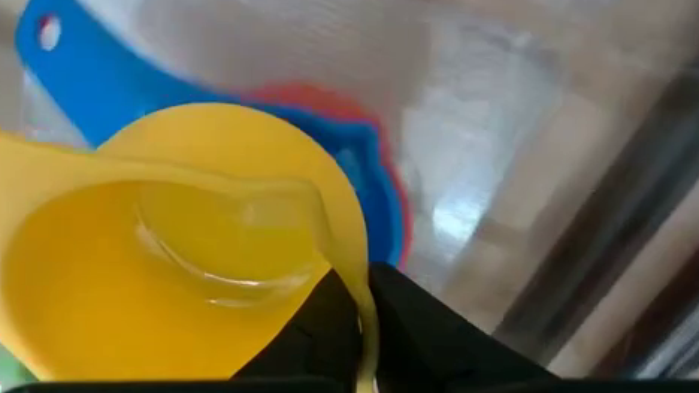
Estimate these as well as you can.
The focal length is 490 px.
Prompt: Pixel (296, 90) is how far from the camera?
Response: Estimated at 19.7 cm.

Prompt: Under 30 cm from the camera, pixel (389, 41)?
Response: Yep.

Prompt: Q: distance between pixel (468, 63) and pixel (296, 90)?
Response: Just about 6.8 cm.

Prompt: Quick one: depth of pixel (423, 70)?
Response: Looks like 19.3 cm.

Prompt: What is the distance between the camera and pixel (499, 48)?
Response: Depth: 18.9 cm.

